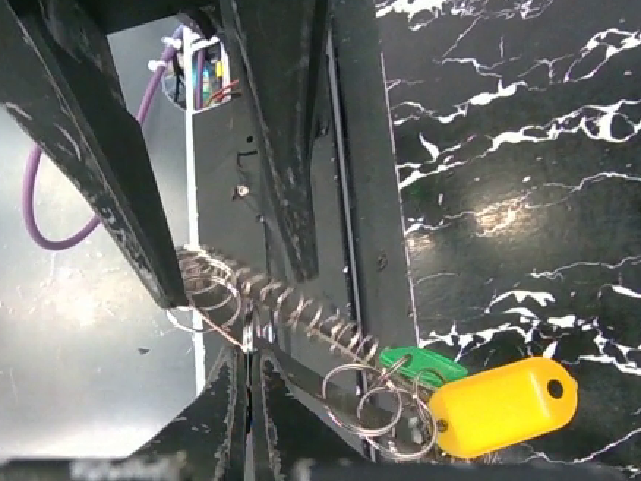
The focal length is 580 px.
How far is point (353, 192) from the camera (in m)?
0.422
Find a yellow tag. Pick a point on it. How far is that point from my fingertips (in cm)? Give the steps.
Where the fingertips would meet: pixel (249, 357), depth ~ 14.9 cm
Yellow tag: pixel (502, 410), depth ~ 16.5 cm
Ahead = object depth - fingertip depth = 16.5 - 14.9 = 1.6 cm
Right of the fingertips ~ 7.3 cm
Down from the fingertips ~ 1.8 cm
Straight-line distance = sqrt(ahead**2 + right**2 + down**2) = sqrt(1.6**2 + 7.3**2 + 1.8**2) = 7.7 cm
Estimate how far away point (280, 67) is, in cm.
10.8
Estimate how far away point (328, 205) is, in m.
0.422
